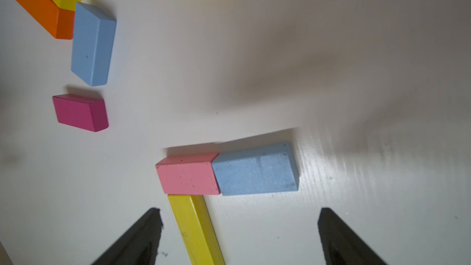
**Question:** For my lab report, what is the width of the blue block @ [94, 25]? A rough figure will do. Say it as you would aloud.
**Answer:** Four centimetres

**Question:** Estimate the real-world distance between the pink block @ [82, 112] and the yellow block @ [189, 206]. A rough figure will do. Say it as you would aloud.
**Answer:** Fourteen centimetres

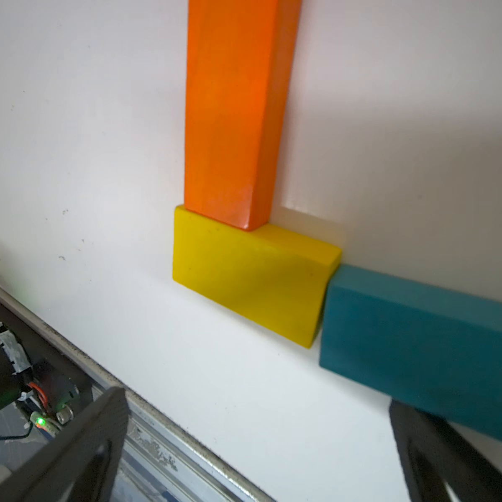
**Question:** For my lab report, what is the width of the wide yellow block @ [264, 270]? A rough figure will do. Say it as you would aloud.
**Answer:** Three centimetres

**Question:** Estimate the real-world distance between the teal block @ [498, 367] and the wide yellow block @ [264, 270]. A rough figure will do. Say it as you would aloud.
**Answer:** Six centimetres

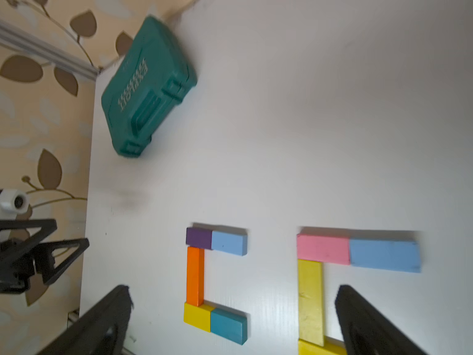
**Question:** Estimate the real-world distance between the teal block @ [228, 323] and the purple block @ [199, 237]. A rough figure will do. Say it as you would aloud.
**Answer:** Thirteen centimetres

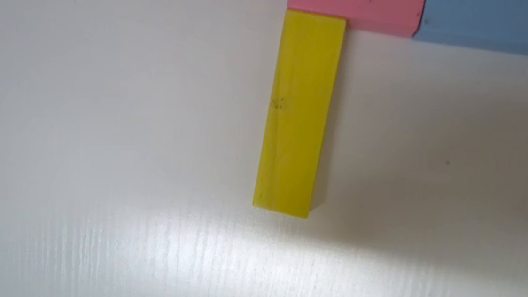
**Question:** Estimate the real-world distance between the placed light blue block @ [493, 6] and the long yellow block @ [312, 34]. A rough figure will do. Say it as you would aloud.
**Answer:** Eight centimetres

